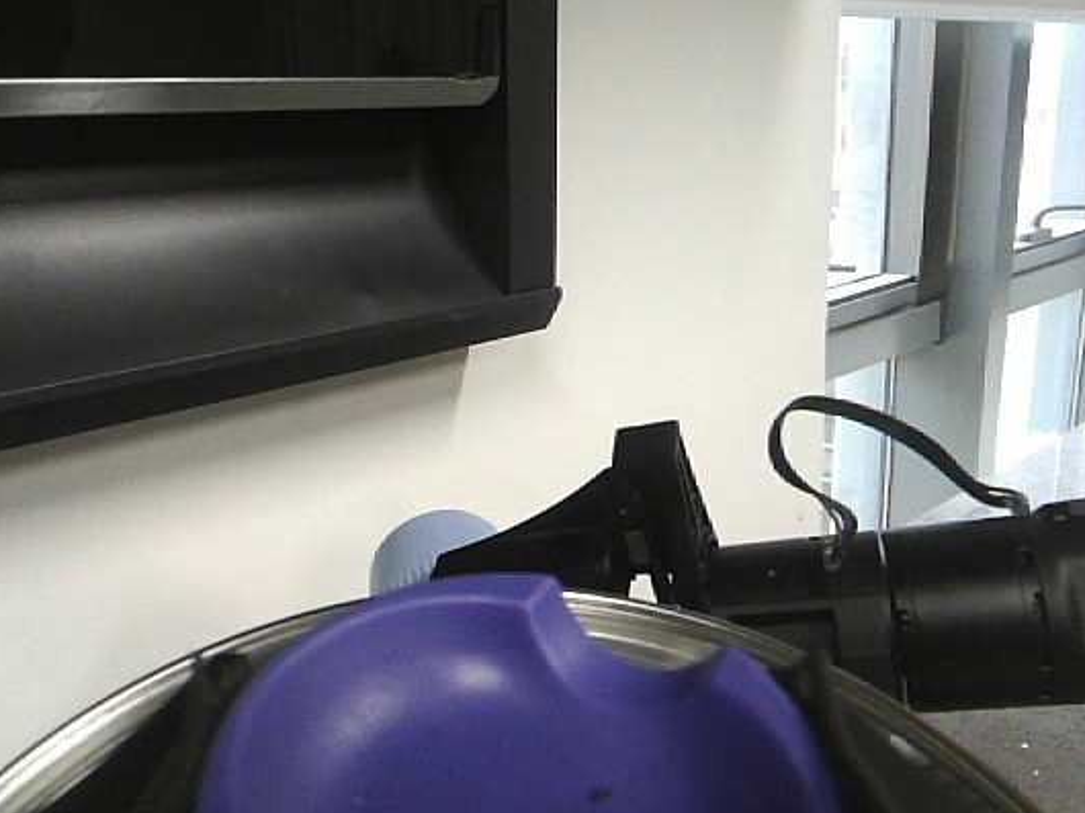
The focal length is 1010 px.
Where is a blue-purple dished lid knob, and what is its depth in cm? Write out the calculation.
Location: (453, 791)
Opposite edges: (205, 776), (828, 776)
Size in pixels = 828 - 205 = 623 px
True size ≈ 5.0 cm
Distance from the camera = focal length · true size / size in pixels = 1010 · 5.0 / 623 = 8.1 cm
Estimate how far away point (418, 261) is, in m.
0.513
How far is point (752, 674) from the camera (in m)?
0.090
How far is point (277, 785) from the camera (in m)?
0.083
